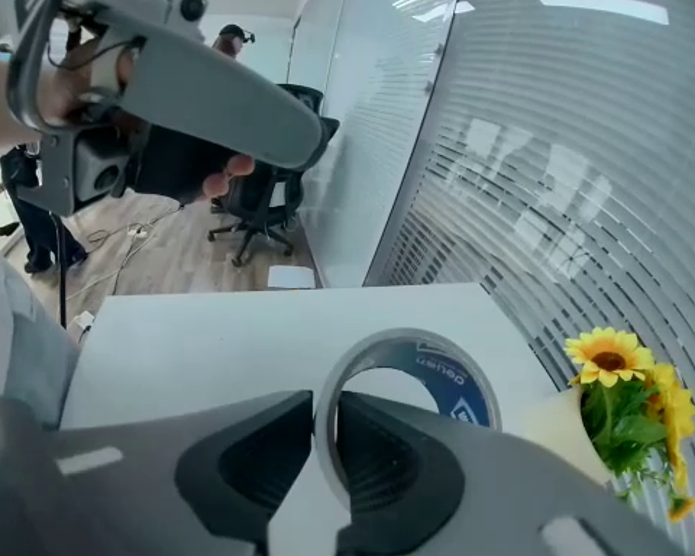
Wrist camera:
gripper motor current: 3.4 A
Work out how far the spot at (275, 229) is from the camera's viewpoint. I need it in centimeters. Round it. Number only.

183

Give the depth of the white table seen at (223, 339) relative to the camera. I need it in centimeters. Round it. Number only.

19

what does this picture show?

A wrist-style view of a gripper pinching a roll of tape above a white tabletop in an office-like room.

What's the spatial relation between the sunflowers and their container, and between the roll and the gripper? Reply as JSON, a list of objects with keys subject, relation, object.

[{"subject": "sunflowers", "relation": "in", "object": "pale pot"}, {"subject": "roll", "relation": "between", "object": "gripper jaws"}]

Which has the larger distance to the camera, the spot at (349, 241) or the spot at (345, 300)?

spot at (349, 241)

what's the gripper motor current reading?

3.4 A

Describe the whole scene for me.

A gripper with dark fingertips is holding the edge of a roll of tape over a white surface, with yellow sunflowers off to the right. Another grey device with a hand at it is at the upper left, and slatted blinds show behind glass on the right. Further back there's a black office chair on a wood-look floor, cables and people.

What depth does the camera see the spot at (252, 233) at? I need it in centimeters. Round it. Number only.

150

